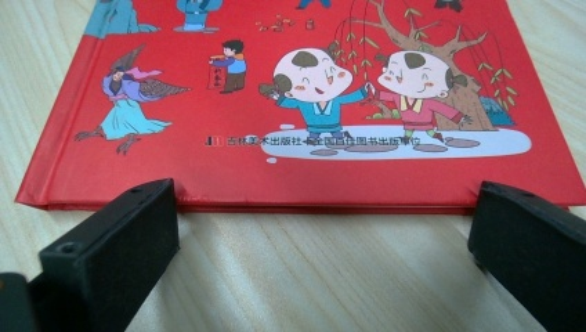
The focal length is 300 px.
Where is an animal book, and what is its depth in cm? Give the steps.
Location: (306, 105)
Opposite edges: (54, 106), (549, 106)
Size in pixels = 549 − 54 = 495 px
Actual size ≈ 16.2 cm
Distance = focal length × actual size / size in pixels = 300 × 16.2 / 495 = 9.8 cm
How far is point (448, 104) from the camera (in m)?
0.096
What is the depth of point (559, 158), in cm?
8.8
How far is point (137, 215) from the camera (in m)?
0.063
